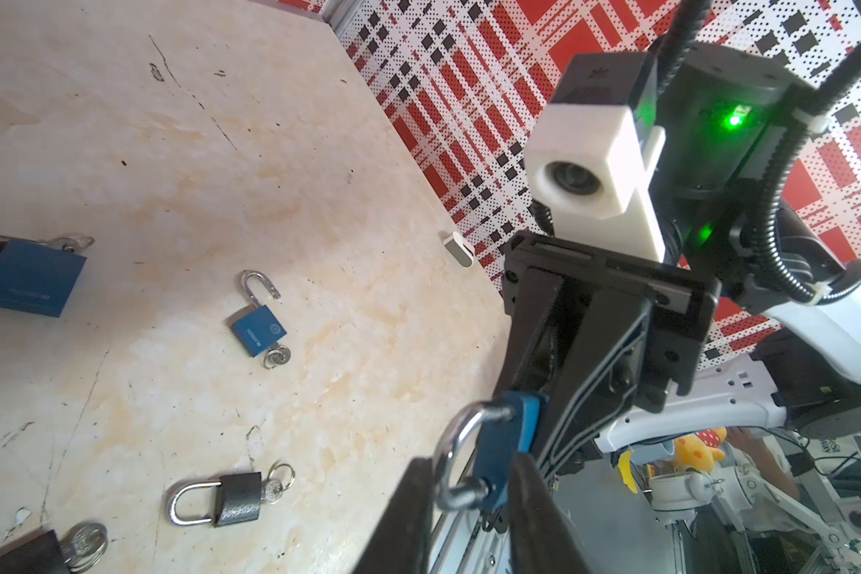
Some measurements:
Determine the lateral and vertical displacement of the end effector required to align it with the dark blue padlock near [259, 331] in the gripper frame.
19.4 cm to the left; 12.0 cm down
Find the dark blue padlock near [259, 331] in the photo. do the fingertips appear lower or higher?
lower
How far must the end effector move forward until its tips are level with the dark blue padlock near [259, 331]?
22.6 cm
